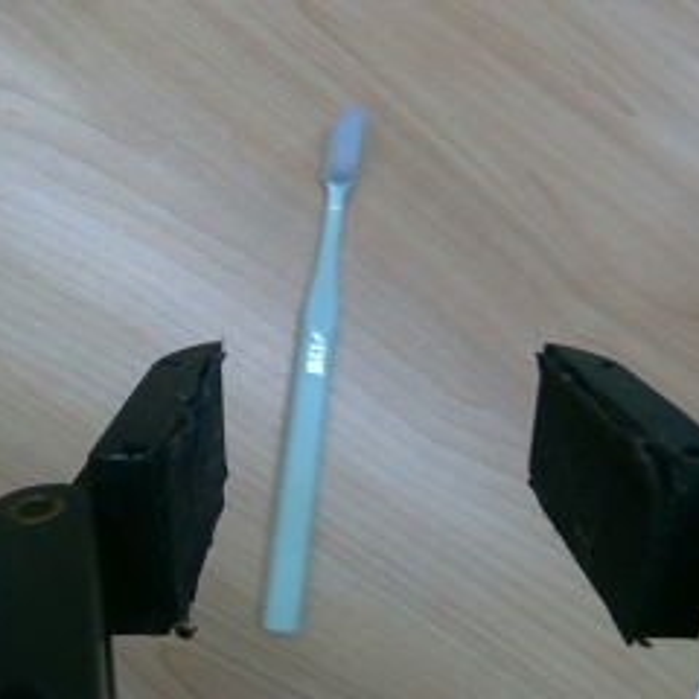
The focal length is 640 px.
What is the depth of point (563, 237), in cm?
26.0
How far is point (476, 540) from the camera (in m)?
0.229
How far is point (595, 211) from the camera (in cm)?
26.5
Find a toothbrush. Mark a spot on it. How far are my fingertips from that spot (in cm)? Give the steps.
Where the fingertips would meet: pixel (375, 386), depth ~ 11.2 cm
Toothbrush: pixel (342, 164), depth ~ 23.5 cm
Ahead = object depth - fingertip depth = 23.5 - 11.2 = 12.3 cm
Right of the fingertips ~ -0.2 cm
Down from the fingertips ~ -7.5 cm
Distance = sqrt(ahead**2 + right**2 + down**2) = sqrt(12.3**2 + (-0.2)**2 + (-7.5)**2) = 14.4 cm
